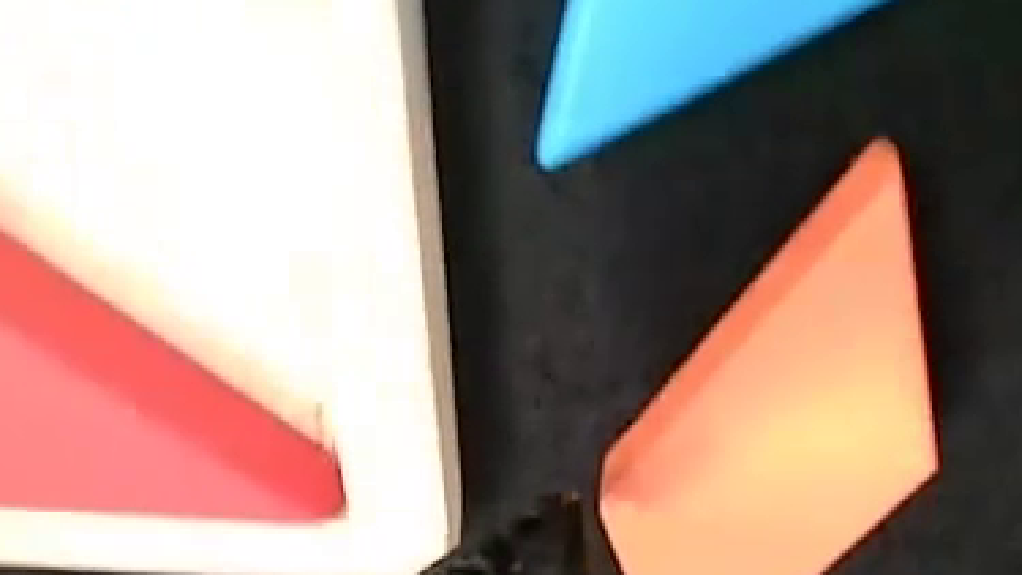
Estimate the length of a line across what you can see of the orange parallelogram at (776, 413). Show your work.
True span: about 2.6 cm
Edge pixels: (698, 347), (891, 511)
Span in pixels = sqrt((891 - 698)^2 + (511 - 347)^2) = 253 px
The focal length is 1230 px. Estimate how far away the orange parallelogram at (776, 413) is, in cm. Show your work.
Depth = focal length * true span / span in pixels = 1230 * 2.6 / 253 = 12.6 cm
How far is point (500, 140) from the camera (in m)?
0.108
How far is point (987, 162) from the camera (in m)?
0.109
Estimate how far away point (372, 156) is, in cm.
10.5
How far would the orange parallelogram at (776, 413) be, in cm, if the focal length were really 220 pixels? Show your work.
Depth = focal length * true span / span in pixels = 220 * 2.6 / 253 = 2.3 cm
